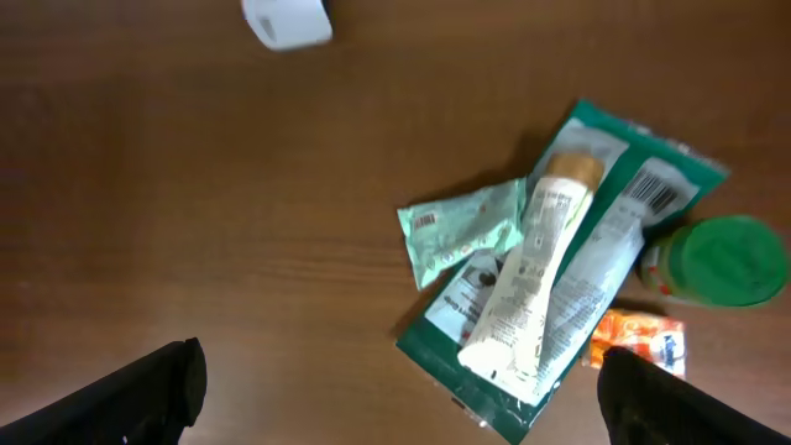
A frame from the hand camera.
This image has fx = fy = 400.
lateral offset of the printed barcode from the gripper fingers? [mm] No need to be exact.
Around 222 mm to the right.
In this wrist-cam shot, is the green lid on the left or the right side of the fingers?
The green lid? right.
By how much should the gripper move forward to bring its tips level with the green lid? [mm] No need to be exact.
180 mm forward.
